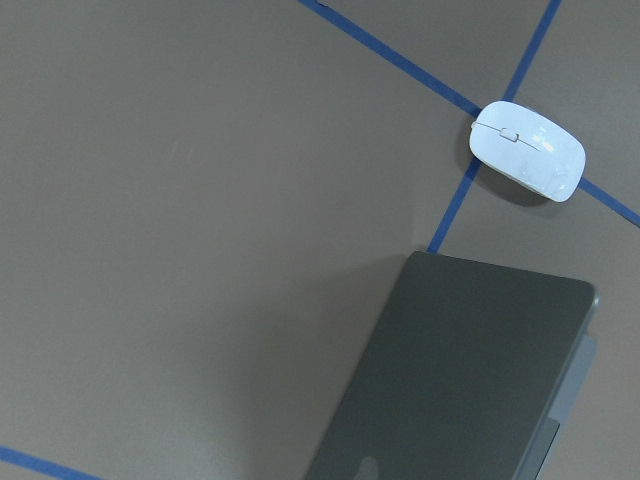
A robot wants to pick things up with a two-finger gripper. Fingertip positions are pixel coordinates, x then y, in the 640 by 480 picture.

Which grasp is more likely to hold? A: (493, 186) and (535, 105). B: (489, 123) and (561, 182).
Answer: A

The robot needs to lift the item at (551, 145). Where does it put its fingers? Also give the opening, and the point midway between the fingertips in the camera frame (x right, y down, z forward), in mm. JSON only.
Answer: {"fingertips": [[504, 194], [543, 109]], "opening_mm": 82, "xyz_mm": [177, -78, 403]}

